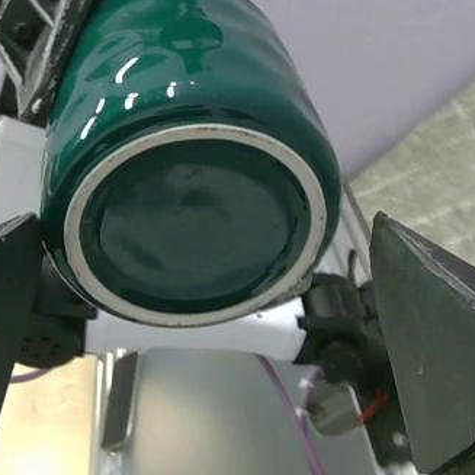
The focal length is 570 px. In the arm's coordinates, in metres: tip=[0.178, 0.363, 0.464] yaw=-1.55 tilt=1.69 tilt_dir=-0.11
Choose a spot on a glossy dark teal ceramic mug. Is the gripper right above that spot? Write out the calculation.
Glossy dark teal ceramic mug: pixel (193, 176)
Going straight down, the gripper lands at: (203, 229)
Offset right in the image ≈ 0.009 m
Offset up in the image ≈ 0.004 m
Image right, in the arm's axes = (cos(yaw), sin(yaw)) = (cos(-1.55), sin(-1.55)) = (0.021, -1.000)
Image up, in the arm's axes = (-sin(yaw), cos(yaw)) = (1.000, 0.021)
Move = offset right × image right + offset up × image up = 0.009 × (0.021, -1.000) + 0.004 × (1.000, 0.021) = (0.004, -0.009) m
Target = tip + move = (0.178, 0.363) + (0.004, -0.009) = (0.182, 0.354) m
Distance to move = √(0.004² + (-0.009)²) = 0.010 m
Lined up (within 0.02 m)? 0.010 < 0.02, so yes
